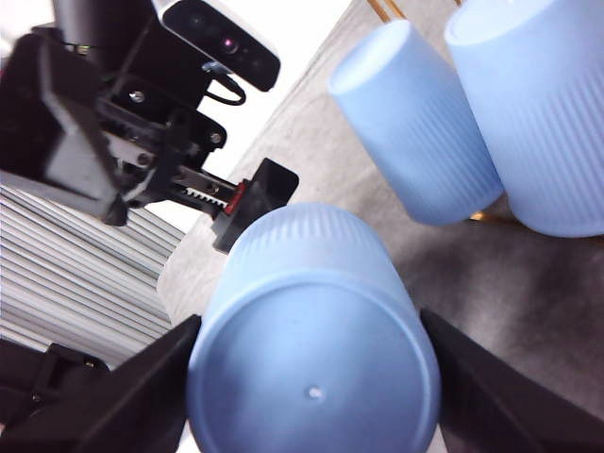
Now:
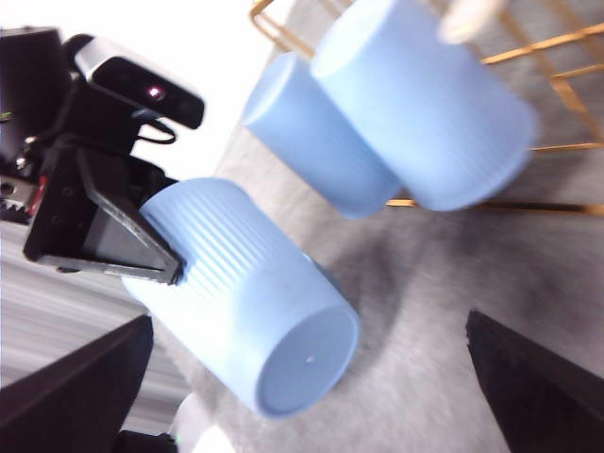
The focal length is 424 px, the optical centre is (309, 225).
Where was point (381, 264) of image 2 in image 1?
[444, 281]
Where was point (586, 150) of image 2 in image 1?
out of view
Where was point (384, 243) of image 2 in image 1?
[451, 257]
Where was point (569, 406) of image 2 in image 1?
on the gripper
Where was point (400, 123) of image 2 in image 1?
[550, 118]
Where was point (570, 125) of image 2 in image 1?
out of view
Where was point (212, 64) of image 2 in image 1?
[269, 35]
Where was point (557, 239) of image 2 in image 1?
out of view
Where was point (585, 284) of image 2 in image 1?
out of view
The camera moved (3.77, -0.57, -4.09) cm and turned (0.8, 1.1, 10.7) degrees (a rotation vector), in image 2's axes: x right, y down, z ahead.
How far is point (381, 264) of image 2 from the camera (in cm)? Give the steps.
Same point in image 1: (444, 281)
Lens distortion: small
Corrected for the turn = (444, 281) rotated by (-0.8, -1.1, -10.7) degrees = (444, 261)
Parallax in x = 444 - 381 = 63 px
Pixels from centre = 444 - 309 = 135 px
Depth = (focal length * move right - pixels from centre * move ahead) / parallax = (424 * 3.77 - 135 * (-4.09)) / 63 = (1598.48 - (-552.15)) / 63 = 2150.63 / 63 = 34.1 cm
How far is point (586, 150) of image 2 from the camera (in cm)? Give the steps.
Same point in image 1: out of view, so can't triangulate
Estimated depth ≈ 24.3 cm
